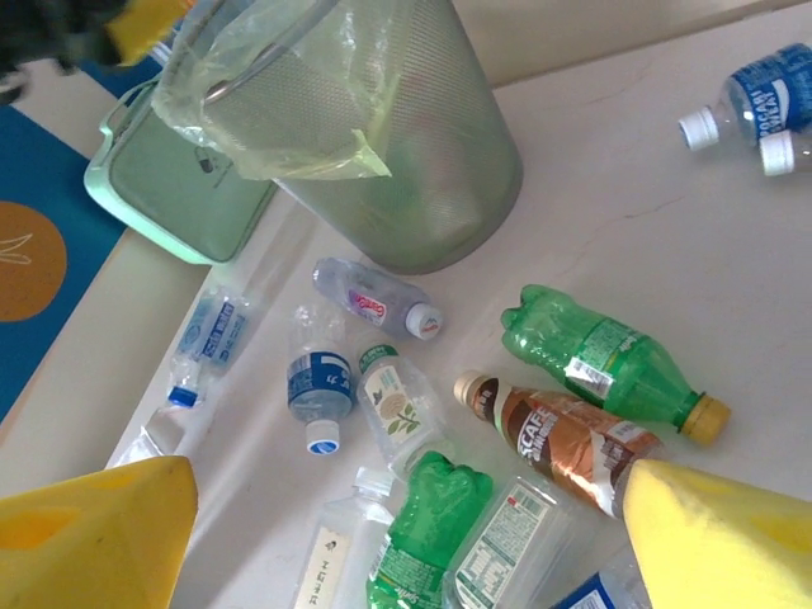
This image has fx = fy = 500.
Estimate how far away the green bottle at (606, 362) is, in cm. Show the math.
Actual span: about 15.9 cm
Edge pixels: (505, 311), (725, 423)
Span in pixels = sqrt((725 - 505)^2 + (423 - 311)^2) = 247 px
Distance from the camera = focal length * actual span / span in pixels = 500 * 15.9 / 247 = 32.2 cm
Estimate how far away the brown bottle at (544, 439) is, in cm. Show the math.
Actual span: about 5.5 cm
Edge pixels: (530, 464), (570, 394)
Span in pixels = sqrt((570 - 530)^2 + (464 - 394)^2) = 81 px
Distance from the camera = focal length * actual span / span in pixels = 500 * 5.5 / 81 = 34.0 cm
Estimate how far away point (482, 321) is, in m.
0.473
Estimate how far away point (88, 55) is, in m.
0.305
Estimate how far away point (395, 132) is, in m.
0.391
